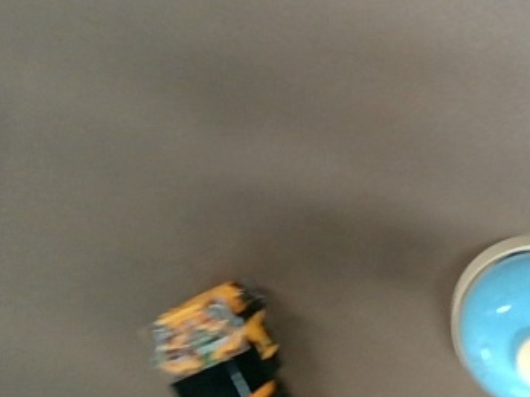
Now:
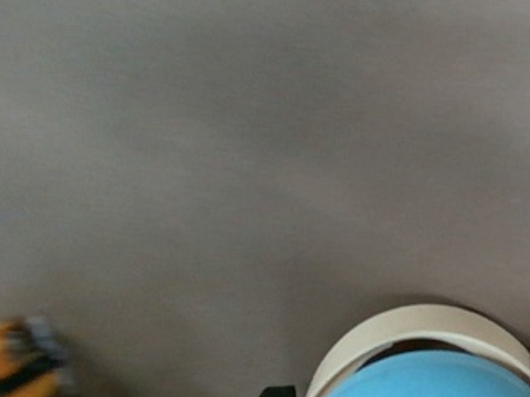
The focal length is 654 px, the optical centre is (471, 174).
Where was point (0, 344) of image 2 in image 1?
[237, 292]
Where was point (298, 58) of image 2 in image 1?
[406, 110]
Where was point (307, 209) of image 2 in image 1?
[414, 199]
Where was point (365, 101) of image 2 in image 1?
[447, 133]
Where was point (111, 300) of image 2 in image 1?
[294, 264]
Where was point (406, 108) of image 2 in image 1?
[471, 135]
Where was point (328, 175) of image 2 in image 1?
[427, 178]
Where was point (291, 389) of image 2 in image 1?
on the gripper
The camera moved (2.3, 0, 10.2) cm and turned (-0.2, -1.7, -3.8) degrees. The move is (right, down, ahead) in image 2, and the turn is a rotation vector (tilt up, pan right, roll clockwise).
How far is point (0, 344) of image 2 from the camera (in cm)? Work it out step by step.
Match in image 1: (237, 292)
Lens distortion: too large to triangulate
Depth by eye ~ 14.8 cm
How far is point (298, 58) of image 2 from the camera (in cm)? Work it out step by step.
Match in image 1: (406, 110)
Lens distortion: small
Without the rotation = (406, 110) rotated by (0.2, 1.7, 3.8) degrees = (430, 104)
Disparity in x = 430 - 298 = 132 px
Pixels from centre = 430 - 471 = -41 px
Depth = (focal length * move right - pixels from centre * move ahead) / disparity = (654 * 2.3 - (-41) * 10.2) / 132 = (1504.2 - (-418.2)) / 132 = 1922.4 / 132 = 14.6 cm
